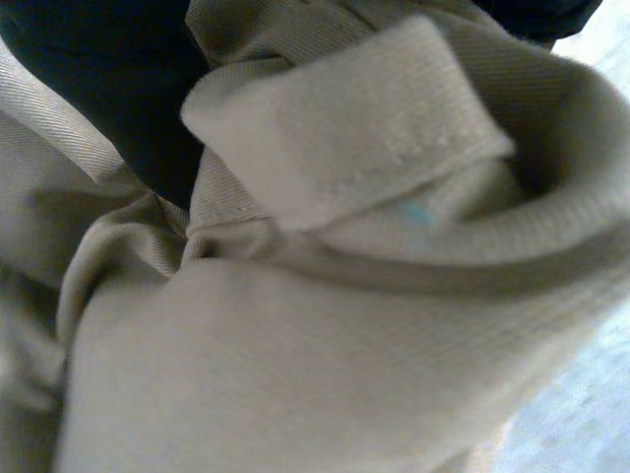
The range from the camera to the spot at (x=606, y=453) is 37.9 cm.
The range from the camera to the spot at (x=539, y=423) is 39.5 cm.
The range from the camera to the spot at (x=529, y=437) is 39.4 cm.
